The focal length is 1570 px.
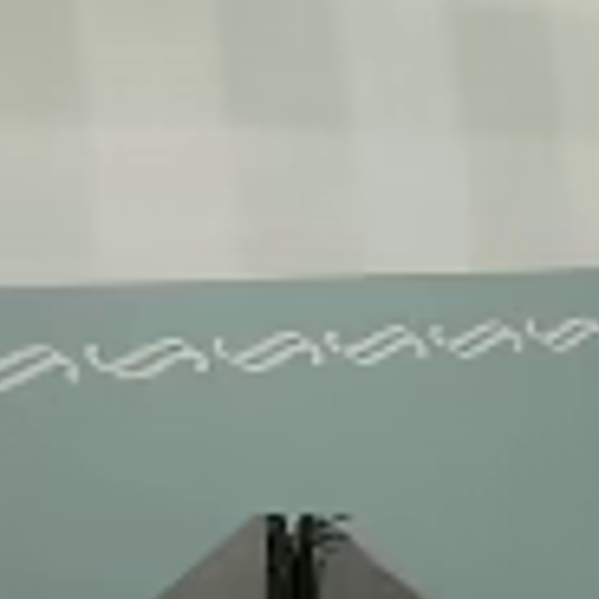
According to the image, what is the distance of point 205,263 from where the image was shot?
0.388 metres

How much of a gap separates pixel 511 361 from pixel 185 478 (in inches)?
4.35

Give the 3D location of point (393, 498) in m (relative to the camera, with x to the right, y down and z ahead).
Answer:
(0.025, 0.052, 0.410)

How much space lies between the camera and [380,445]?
41.0 centimetres

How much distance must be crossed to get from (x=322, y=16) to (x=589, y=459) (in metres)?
0.148

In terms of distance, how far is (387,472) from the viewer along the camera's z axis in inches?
16.14

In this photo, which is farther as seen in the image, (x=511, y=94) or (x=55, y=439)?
(x=511, y=94)

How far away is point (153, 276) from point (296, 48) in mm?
76

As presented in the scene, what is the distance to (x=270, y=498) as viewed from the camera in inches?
15.29

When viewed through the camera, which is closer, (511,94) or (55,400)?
(55,400)

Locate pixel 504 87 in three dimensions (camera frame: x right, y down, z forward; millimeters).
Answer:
(59, -61, 449)

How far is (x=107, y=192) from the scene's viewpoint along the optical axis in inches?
14.78

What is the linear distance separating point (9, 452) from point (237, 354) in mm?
66

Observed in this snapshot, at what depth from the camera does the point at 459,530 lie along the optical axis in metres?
0.421

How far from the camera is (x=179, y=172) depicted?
15.22 inches

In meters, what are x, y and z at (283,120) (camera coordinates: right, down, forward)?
(-0.004, -0.046, 0.406)

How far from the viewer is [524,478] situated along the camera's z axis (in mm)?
436

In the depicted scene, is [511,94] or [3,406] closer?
[3,406]

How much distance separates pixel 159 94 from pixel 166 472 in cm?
9.3

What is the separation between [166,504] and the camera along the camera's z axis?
0.373 meters

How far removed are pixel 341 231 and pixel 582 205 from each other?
89 millimetres
